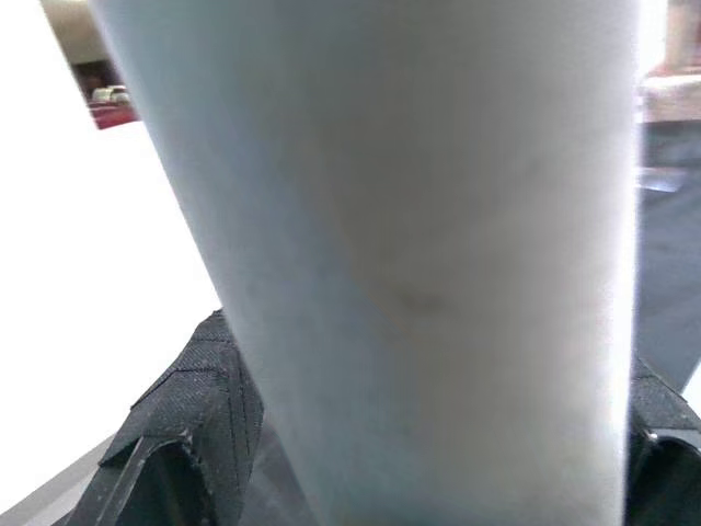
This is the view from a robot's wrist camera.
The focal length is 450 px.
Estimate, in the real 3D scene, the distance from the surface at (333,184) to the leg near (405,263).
0.012m
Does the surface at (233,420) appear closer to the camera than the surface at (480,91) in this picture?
No
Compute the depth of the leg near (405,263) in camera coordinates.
0.050m
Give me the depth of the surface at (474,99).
0.044m
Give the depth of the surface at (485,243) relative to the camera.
0.048m
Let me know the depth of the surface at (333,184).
0.049m
